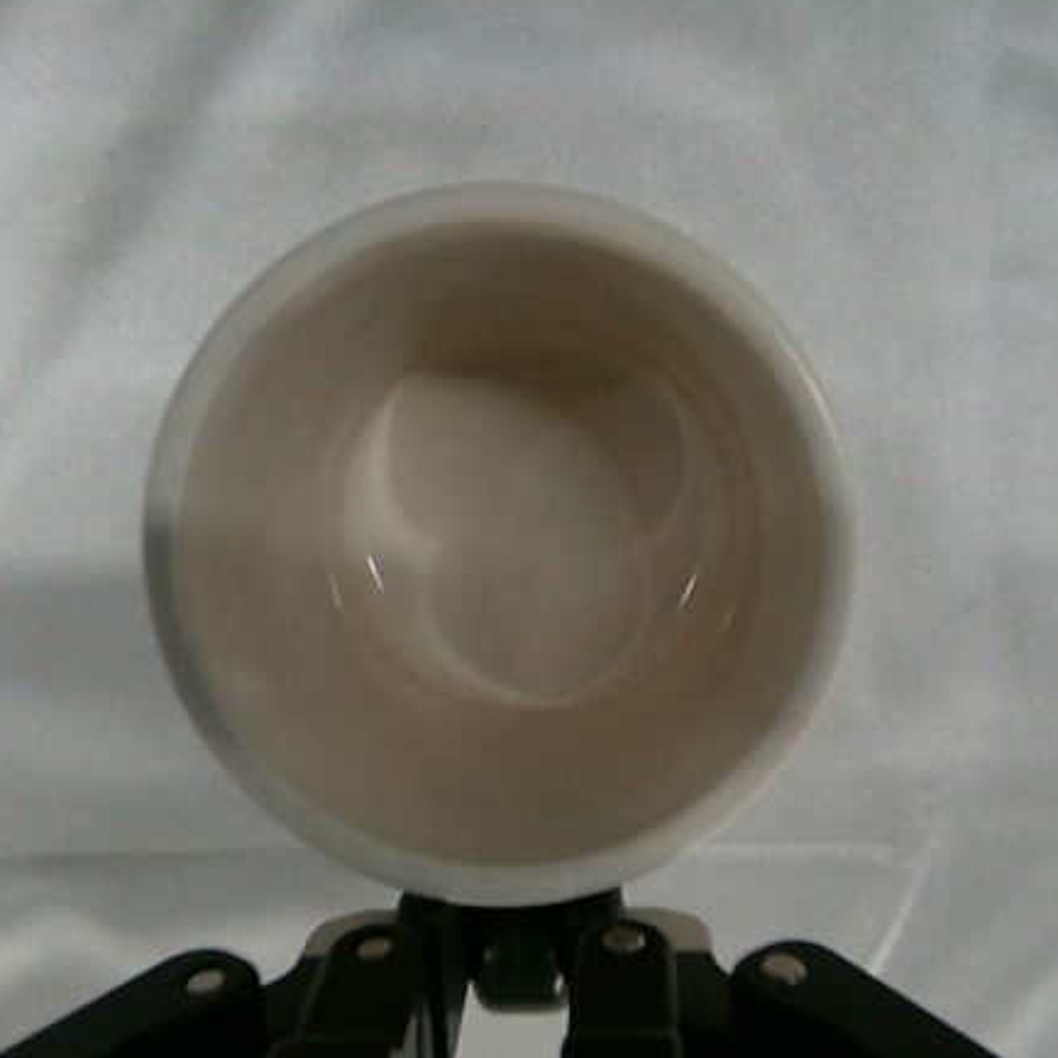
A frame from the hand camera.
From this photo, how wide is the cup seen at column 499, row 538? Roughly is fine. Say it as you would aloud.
ten centimetres

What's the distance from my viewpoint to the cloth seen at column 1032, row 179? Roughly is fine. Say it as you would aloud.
twenty-four centimetres

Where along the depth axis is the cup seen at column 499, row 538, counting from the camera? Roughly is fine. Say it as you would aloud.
twenty centimetres

